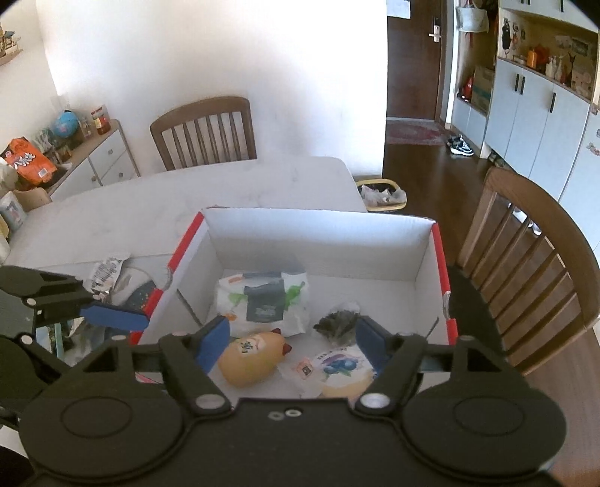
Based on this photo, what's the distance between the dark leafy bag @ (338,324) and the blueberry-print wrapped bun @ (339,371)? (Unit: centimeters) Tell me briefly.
Close to 6.2cm.
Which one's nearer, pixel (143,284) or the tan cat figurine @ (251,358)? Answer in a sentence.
The tan cat figurine @ (251,358) is closer to the camera.
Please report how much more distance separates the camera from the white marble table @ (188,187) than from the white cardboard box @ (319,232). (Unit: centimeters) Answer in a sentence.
It's 25.7cm farther away.
